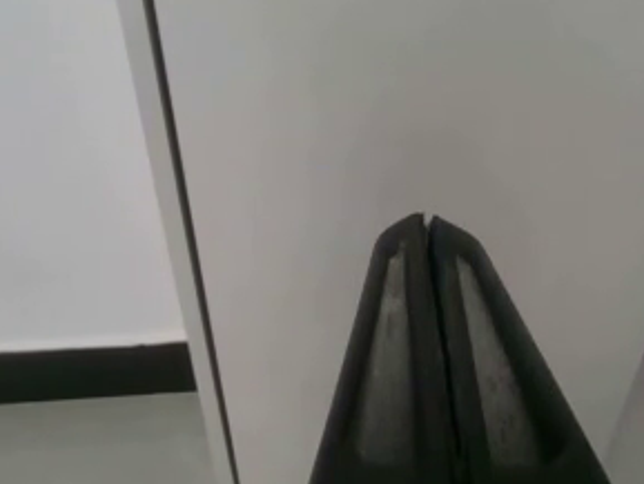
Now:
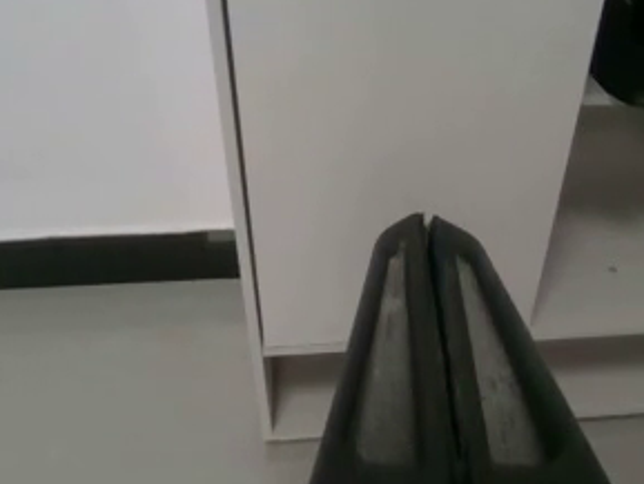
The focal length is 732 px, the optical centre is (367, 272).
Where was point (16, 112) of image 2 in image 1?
out of view
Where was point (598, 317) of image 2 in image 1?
out of view
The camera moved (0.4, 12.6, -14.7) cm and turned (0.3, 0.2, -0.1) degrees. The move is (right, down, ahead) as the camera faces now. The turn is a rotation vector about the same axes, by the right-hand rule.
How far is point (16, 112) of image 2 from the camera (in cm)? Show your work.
Match in image 1: out of view, so can't triangulate
Estimated depth ~ 77.5 cm
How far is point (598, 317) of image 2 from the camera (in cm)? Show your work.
Match in image 1: out of view, so can't triangulate
Estimated depth ~ 71.9 cm
